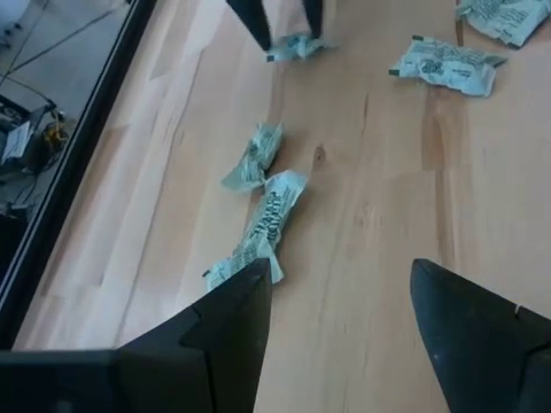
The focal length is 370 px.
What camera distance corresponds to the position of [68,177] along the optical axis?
383 millimetres

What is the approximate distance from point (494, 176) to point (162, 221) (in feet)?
0.722

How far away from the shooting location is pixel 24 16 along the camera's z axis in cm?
386.8

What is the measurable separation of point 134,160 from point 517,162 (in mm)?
300

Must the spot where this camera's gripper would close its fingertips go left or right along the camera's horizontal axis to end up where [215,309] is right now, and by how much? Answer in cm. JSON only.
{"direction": "left", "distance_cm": 3.2}

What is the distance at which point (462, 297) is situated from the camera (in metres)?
0.075

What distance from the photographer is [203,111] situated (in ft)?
1.031

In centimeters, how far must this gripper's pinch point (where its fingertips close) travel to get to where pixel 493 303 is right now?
4.4

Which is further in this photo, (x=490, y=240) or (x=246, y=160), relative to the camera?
(x=246, y=160)

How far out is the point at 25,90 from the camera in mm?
3287

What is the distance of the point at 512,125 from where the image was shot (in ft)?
0.531

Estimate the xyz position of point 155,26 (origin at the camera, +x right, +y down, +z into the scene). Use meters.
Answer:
(-0.141, -0.212, 0.453)

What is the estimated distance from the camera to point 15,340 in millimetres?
328

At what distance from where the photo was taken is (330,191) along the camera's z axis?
8.11 inches

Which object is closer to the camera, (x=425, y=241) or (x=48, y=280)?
(x=425, y=241)

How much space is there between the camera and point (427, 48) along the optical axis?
195 millimetres

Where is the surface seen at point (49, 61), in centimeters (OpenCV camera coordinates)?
(-203.7, -131.8, 355.2)

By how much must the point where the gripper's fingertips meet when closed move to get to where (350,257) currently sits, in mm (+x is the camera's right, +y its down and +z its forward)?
(17, 5, 74)

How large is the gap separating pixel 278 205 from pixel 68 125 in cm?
294.8

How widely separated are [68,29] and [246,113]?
4045 millimetres

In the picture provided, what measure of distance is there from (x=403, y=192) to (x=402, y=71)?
0.071 metres

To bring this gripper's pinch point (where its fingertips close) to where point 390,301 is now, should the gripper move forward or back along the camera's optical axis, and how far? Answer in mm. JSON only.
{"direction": "forward", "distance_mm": 53}

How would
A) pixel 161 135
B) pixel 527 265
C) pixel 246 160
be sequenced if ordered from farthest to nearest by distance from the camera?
pixel 161 135, pixel 246 160, pixel 527 265

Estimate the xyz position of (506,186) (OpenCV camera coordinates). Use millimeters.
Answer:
(100, -9, 152)

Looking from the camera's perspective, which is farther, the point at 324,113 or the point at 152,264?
the point at 152,264

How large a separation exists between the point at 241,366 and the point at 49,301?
1.015 ft

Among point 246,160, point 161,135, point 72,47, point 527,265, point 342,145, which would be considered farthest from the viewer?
point 72,47
